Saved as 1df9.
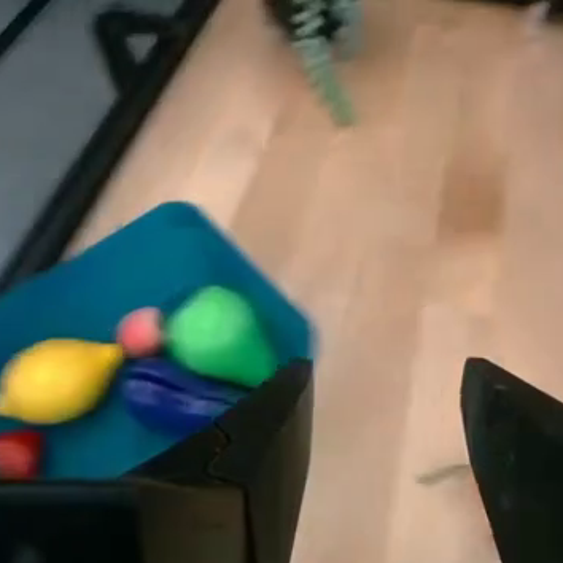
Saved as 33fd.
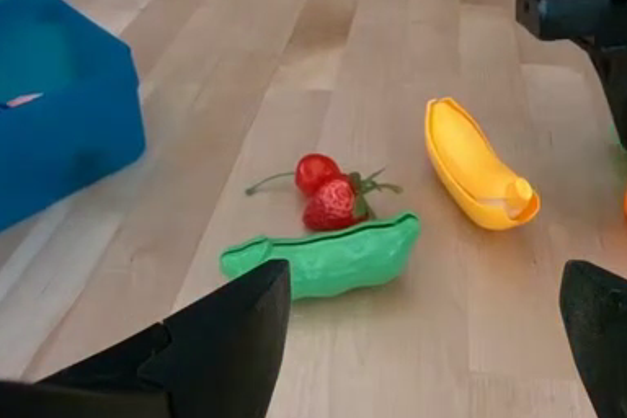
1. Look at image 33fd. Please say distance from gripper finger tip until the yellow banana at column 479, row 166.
Straight-line range from the fingertips to the yellow banana at column 479, row 166: 17.5 cm.
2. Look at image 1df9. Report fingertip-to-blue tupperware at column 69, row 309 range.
The distance from the fingertips to the blue tupperware at column 69, row 309 is 23.3 cm.
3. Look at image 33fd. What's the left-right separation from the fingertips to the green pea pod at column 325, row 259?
Seen from the wrist camera, the green pea pod at column 325, row 259 is offset from the fingertips by 3.4 cm left.
